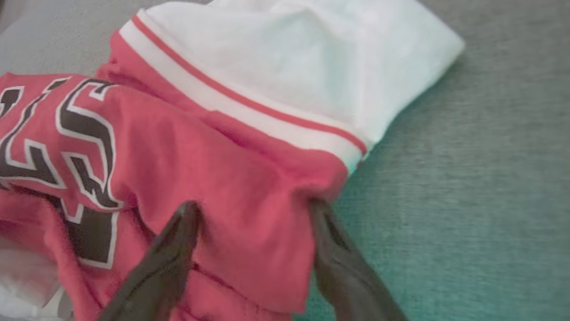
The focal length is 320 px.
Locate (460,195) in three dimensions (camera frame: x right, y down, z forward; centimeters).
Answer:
(5.8, 1.2, 11.0)

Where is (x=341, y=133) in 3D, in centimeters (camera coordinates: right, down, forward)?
(1.9, -0.9, 11.5)

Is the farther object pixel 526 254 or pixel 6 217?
pixel 6 217

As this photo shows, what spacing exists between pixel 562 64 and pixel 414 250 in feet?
0.24

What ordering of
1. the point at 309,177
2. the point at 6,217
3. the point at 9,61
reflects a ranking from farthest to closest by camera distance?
the point at 9,61 → the point at 6,217 → the point at 309,177

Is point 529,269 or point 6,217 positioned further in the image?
point 6,217

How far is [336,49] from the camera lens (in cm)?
12.9

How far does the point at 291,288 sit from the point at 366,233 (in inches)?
1.45

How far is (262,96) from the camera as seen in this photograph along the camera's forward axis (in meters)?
0.13

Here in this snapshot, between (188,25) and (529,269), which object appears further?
(188,25)

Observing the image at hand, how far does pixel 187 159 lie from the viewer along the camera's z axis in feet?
0.36

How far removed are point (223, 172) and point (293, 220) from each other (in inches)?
1.10

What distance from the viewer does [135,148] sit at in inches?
4.30

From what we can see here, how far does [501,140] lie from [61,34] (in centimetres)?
36.1

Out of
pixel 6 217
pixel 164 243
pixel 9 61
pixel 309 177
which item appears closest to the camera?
pixel 164 243

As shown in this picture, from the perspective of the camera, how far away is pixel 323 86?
12.4 cm

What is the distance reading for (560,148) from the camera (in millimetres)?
103

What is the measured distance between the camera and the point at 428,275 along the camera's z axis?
108mm

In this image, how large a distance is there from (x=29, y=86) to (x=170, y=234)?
12.3cm

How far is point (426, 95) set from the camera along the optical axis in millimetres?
122

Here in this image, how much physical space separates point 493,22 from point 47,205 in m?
0.20

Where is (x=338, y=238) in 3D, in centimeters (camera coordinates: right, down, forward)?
(1.5, 2.2, 9.1)

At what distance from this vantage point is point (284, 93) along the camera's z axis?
0.13 metres
